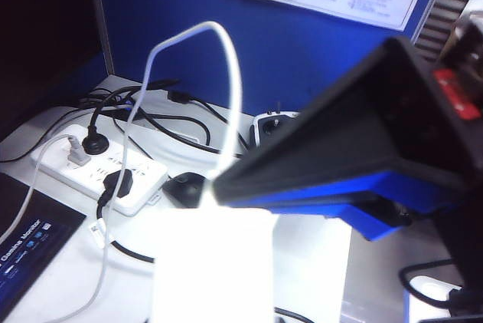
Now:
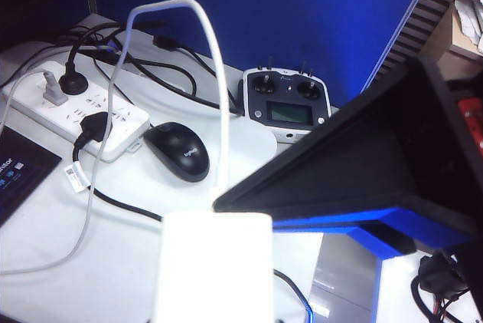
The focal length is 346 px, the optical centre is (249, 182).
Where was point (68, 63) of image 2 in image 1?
[90, 126]
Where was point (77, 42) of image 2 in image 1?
[100, 105]
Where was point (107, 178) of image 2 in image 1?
[129, 232]
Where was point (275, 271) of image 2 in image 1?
[298, 315]
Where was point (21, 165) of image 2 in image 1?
[49, 225]
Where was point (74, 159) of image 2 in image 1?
[98, 217]
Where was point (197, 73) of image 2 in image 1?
[210, 122]
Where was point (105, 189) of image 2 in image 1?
[127, 243]
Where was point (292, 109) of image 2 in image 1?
hidden
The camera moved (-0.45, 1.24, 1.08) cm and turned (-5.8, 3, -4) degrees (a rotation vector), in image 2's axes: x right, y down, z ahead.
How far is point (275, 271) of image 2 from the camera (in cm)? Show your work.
In image 1: (298, 315)
Lens distortion: small
Without the rotation = (298, 315) rotated by (5.8, -3, 4) degrees = (271, 278)
Disparity in y = 278 - 271 = 7 px, too small to triangulate
Depth by eye ~ 48.0 cm
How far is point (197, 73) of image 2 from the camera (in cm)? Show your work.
In image 1: (210, 122)
Lens distortion: small
Without the rotation = (210, 122) rotated by (5.8, -3, 4) degrees = (196, 81)
Disparity in y = 81 - 73 = 8 px, too small to triangulate
Depth by eye ~ 70.7 cm
